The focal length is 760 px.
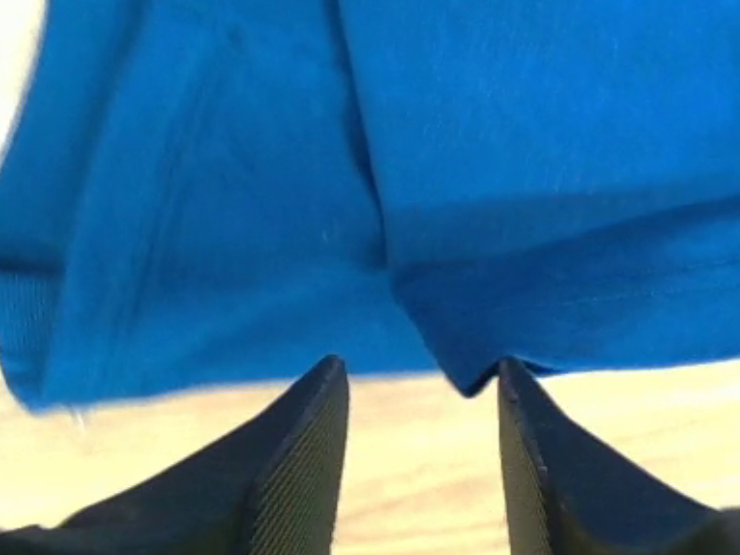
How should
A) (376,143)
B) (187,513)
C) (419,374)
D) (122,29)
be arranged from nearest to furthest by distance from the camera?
(187,513) < (122,29) < (376,143) < (419,374)

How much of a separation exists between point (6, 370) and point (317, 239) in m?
0.076

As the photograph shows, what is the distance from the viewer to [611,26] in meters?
0.182

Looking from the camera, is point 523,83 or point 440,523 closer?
point 523,83

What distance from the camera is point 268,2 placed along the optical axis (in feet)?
0.529

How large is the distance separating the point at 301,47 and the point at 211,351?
77 millimetres

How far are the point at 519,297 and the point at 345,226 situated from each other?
47mm

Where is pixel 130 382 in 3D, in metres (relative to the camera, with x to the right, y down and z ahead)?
(-0.056, 0.025, 0.185)

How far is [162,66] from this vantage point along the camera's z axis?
0.159 meters

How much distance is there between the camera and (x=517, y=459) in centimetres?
10.2

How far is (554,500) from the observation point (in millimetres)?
76

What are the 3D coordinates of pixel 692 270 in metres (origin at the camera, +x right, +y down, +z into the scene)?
(0.084, -0.002, 0.189)

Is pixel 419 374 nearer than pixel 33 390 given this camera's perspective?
No

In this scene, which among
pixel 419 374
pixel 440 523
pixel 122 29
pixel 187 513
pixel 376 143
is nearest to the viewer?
pixel 187 513

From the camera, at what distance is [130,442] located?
20.6cm

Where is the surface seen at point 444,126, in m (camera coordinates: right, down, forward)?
(0.018, -0.037, 0.182)

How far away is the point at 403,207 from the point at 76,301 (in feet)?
0.252

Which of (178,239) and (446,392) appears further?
(446,392)

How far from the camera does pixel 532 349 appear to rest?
0.179m

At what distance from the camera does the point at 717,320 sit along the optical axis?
0.601ft

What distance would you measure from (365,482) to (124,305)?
0.321 ft

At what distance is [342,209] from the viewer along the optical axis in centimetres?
18.6
